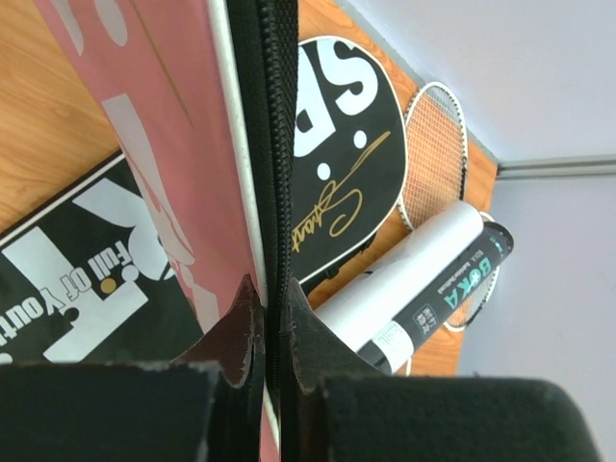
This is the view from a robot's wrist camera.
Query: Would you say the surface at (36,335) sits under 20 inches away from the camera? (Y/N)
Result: Y
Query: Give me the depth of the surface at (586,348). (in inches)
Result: roughly 27.5 inches
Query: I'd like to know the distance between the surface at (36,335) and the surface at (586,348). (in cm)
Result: roughly 77.5 centimeters
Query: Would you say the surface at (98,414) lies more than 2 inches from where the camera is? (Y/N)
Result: N
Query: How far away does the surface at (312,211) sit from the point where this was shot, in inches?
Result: roughly 18.3 inches
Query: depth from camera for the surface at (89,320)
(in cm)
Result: roughly 30.9 centimeters
